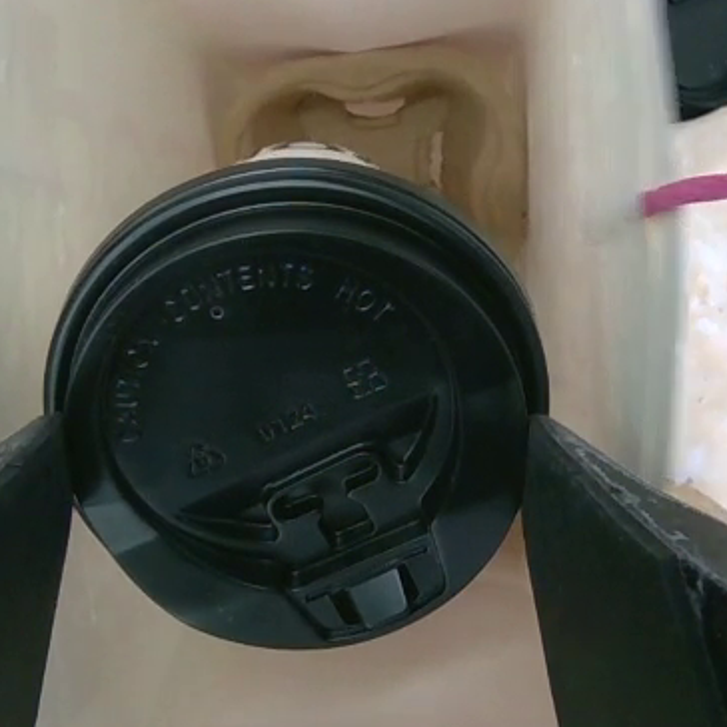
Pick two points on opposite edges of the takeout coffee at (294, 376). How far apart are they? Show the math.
Actual size ≈ 8.4 cm
Edges: (234, 169), (370, 639)
Size in pixels = √((370 − 234)² + (639 − 169)²) = 489 px
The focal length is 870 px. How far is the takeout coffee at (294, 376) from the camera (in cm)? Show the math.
Distance = focal length × actual size ÷ size in pixels = 870 × 8.4 ÷ 489 = 14.9 cm
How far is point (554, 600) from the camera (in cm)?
12.3
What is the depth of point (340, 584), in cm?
14.9
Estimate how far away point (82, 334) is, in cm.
13.8
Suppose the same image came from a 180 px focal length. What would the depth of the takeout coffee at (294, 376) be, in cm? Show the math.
Distance = focal length × actual size ÷ size in pixels = 180 × 8.4 ÷ 489 = 3.1 cm
